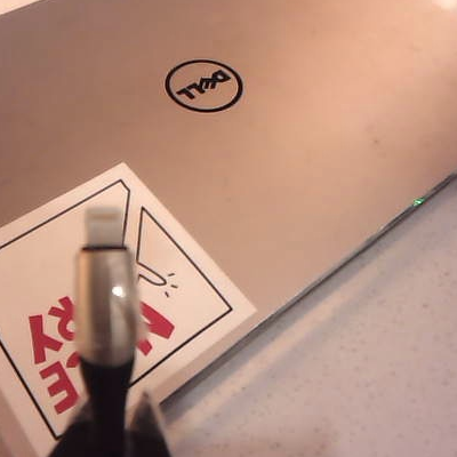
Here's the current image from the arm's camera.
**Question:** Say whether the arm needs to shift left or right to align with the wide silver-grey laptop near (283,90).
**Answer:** Right

